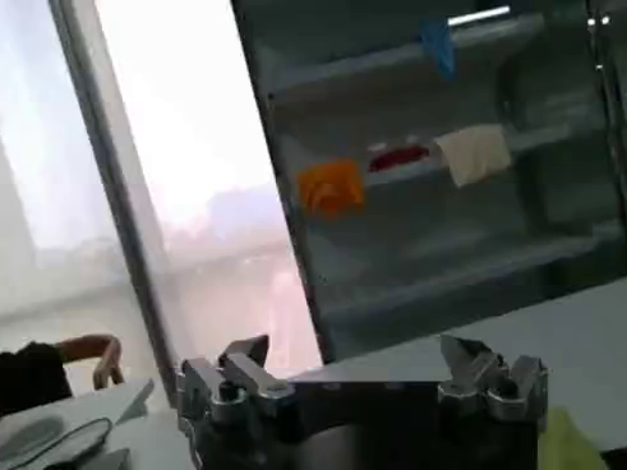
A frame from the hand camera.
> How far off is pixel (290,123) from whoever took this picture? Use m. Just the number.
1.597
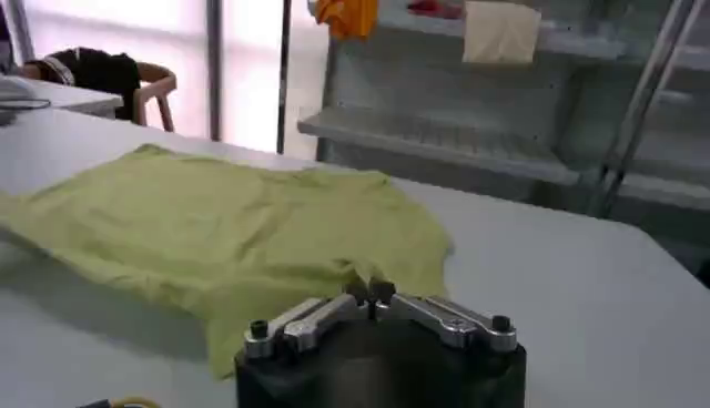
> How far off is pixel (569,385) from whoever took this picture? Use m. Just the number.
0.287
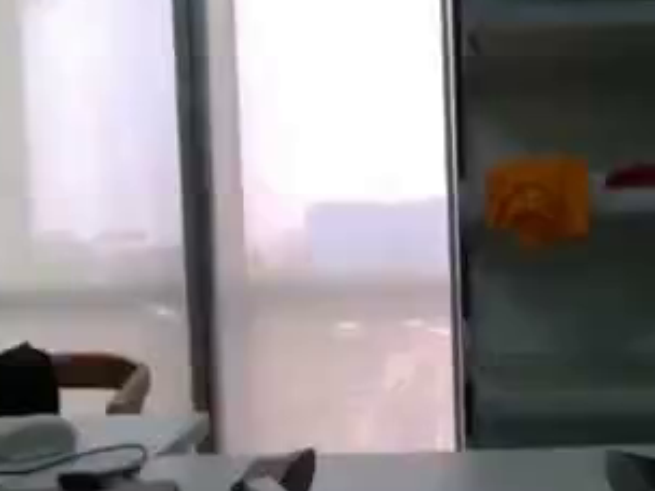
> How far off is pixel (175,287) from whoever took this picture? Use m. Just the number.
2.015
